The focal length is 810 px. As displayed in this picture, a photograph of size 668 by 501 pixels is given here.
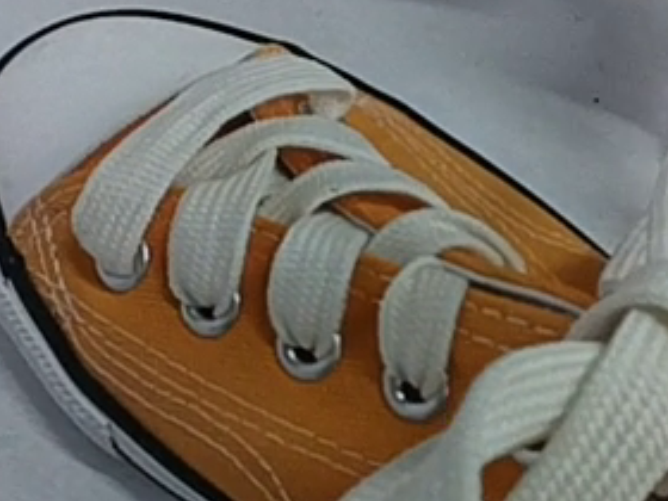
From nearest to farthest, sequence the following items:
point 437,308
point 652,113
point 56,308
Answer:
point 437,308
point 56,308
point 652,113

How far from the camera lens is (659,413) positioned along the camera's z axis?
0.07 m

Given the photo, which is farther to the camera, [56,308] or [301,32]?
[301,32]

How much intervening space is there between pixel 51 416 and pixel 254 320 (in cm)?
6.6

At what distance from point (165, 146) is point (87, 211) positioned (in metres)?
0.02

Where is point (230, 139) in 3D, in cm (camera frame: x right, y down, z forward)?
(-1.6, -1.8, 12.7)

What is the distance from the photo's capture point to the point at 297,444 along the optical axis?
4.25 inches

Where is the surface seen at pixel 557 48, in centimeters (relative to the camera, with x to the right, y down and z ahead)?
(5.9, -5.5, 21.0)

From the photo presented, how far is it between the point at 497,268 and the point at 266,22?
133mm

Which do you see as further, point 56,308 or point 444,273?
point 56,308

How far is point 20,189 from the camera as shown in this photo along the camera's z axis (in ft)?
0.45

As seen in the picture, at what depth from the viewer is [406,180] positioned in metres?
0.12

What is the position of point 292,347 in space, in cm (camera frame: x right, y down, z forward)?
(-0.6, 1.3, 11.1)

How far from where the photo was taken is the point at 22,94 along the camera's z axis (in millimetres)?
148

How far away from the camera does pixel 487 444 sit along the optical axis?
67mm

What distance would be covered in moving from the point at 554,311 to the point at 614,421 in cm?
3.2

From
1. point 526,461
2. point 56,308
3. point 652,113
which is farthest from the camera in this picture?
point 652,113

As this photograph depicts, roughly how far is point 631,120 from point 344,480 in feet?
0.44

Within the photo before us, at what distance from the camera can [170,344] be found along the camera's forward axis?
4.61 inches

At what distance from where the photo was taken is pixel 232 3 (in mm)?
222

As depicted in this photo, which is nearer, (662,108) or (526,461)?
(526,461)

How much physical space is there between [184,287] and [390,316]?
0.03 m

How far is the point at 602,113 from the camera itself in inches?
7.77
